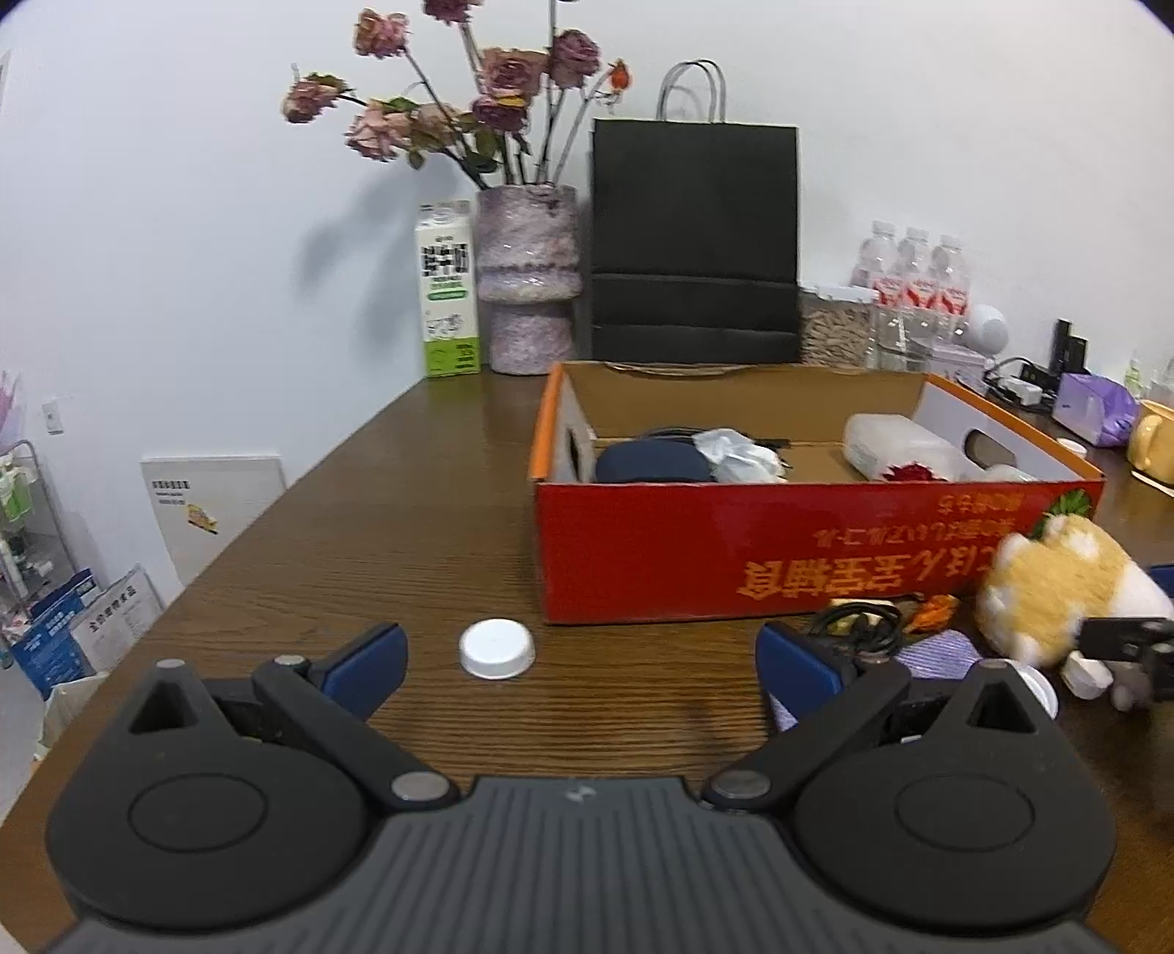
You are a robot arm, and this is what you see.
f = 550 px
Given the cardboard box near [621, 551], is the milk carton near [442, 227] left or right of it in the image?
Left.

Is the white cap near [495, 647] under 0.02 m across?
No.

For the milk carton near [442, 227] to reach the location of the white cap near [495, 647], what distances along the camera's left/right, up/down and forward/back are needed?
Right by 0.144 m / down by 0.400 m / back by 0.405 m.

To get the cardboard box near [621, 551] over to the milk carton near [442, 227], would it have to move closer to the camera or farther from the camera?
Farther.

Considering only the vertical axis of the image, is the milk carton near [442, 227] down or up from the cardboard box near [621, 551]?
Up.

